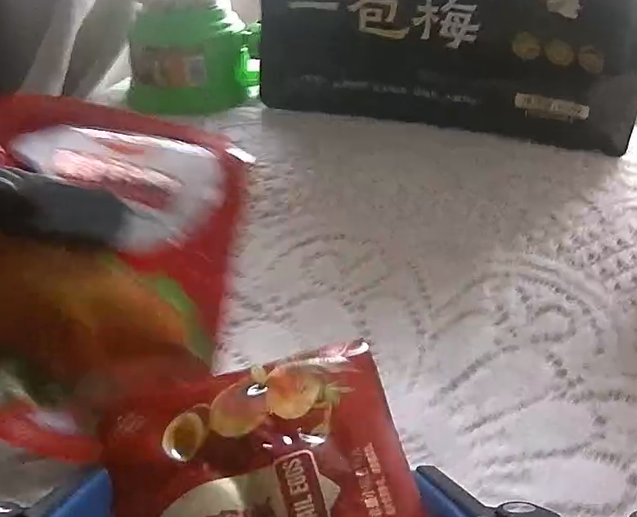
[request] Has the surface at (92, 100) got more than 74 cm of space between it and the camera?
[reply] no
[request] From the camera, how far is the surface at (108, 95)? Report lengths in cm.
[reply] Looks like 40.3 cm.
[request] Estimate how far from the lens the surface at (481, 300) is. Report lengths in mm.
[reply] Depth: 232 mm.
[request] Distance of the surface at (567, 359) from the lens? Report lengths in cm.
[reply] Around 20.6 cm.
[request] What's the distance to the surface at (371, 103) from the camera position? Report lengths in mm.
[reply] Close to 366 mm.
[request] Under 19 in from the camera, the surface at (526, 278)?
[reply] yes
